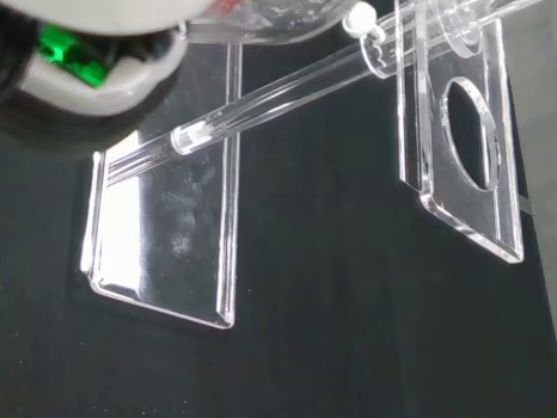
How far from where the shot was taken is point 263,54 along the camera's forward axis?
1.628 ft

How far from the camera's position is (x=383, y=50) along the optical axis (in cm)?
31.1

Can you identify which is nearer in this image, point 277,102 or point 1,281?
point 1,281

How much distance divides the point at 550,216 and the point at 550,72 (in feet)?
0.72

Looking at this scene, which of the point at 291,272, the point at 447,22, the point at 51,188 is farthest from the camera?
the point at 291,272

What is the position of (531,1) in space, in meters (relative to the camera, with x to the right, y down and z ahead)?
(0.095, -0.078, 0.281)

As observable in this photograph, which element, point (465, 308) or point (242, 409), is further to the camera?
point (465, 308)

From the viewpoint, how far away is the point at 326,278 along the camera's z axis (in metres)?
0.49

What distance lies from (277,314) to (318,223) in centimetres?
8.3

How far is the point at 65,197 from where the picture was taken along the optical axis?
34.3 cm

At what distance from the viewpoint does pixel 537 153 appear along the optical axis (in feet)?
3.66

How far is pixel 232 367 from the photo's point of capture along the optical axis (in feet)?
1.30

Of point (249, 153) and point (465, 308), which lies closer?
point (249, 153)

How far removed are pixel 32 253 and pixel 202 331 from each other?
0.10 meters

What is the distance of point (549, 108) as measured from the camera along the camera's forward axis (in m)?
1.12

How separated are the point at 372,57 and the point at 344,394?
242 mm

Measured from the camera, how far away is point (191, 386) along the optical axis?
37.2 cm

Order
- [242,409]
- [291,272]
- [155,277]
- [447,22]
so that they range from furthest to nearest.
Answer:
[291,272] → [242,409] → [155,277] → [447,22]

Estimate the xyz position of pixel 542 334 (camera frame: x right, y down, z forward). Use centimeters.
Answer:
(26.5, 12.8, 74.4)

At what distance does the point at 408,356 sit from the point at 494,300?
177mm

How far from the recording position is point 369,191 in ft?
1.83

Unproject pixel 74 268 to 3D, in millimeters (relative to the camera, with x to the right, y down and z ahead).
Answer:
(-94, 28, 336)

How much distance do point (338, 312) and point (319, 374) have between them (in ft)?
0.17
